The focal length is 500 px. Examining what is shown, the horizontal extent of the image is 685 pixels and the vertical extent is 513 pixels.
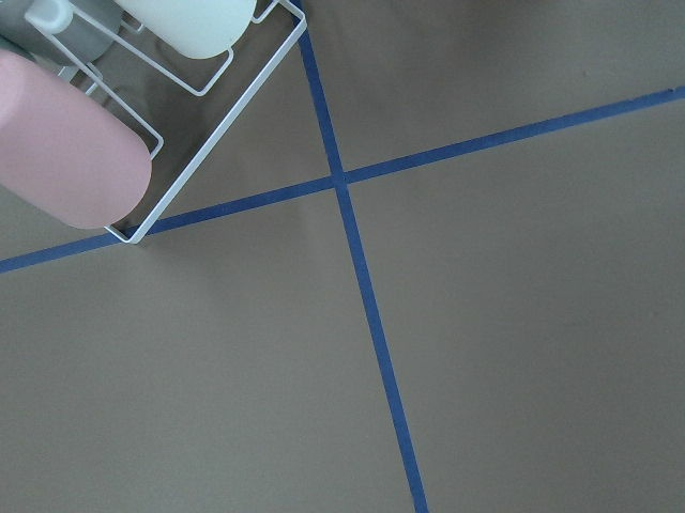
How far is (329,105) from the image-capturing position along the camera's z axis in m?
0.396

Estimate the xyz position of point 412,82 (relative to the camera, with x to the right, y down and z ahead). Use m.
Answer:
(0.055, -0.140, 0.393)

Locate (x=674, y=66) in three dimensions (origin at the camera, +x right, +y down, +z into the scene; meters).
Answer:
(0.257, -0.149, 0.383)

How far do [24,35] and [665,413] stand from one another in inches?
19.74

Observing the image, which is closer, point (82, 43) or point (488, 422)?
point (82, 43)

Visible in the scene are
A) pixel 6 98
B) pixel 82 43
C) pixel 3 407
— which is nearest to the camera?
pixel 6 98

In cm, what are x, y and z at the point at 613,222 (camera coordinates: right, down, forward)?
(20.7, -2.8, 38.1)

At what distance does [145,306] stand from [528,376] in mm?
303

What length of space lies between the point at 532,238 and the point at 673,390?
0.508ft

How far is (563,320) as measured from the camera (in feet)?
1.246

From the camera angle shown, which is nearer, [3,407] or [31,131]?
[31,131]

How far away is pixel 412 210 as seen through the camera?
38.9cm

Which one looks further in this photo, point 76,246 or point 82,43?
point 76,246

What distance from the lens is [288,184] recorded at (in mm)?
394

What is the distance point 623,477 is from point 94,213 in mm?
421

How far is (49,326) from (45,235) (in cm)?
7.4

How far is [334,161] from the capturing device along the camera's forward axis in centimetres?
39.3

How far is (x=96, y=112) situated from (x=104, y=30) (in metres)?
0.054

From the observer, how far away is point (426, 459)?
1.250 ft

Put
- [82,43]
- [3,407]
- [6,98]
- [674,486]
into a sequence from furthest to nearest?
[3,407]
[674,486]
[82,43]
[6,98]

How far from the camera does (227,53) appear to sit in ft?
1.308

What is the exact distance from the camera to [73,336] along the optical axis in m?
0.398

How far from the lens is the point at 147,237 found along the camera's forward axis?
15.67 inches
